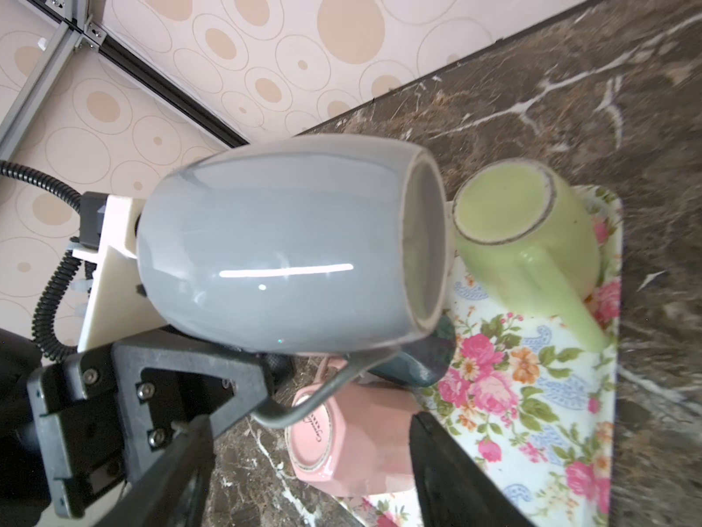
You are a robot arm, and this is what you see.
If the arm slides the upside-down green mug at pixel (525, 242) to the right in the image, does that move it away from or toward the upside-down pink mug at pixel (358, 442)?

Away from

If you pan a magnifier downward starting at the photo's top edge, which of the upside-down pink mug at pixel (358, 442) or the upside-down green mug at pixel (525, 242) does it pass over first?

The upside-down green mug

Which way, right or left in the image, would the upside-down pink mug at pixel (358, 442) be shoved if the upside-down green mug at pixel (525, 242) were pushed straight into it?

Left

